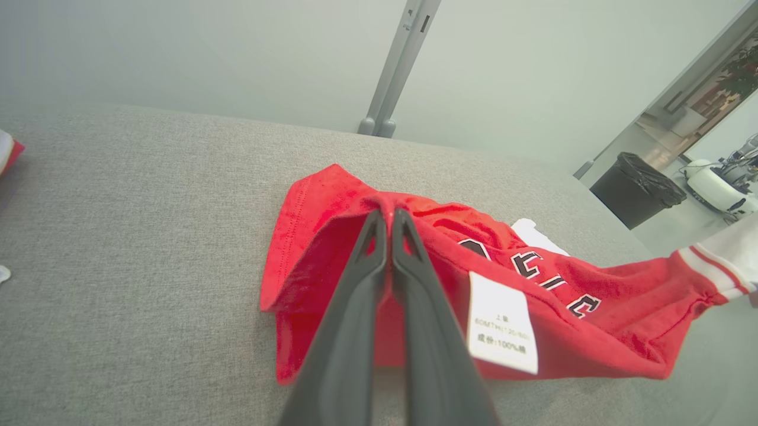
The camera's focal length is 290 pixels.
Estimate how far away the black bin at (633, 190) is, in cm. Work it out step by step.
Actual size ≈ 23.6 cm
Edge pixels: (608, 169), (658, 211)
Apparent size = sqrt((658 - 608)^2 + (211 - 169)^2) = 65 px
Distance = focal length * actual size / apparent size = 290 * 23.6 / 65 = 105.3 cm
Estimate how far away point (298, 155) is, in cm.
35.9
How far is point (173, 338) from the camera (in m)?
0.187
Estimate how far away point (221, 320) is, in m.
0.204
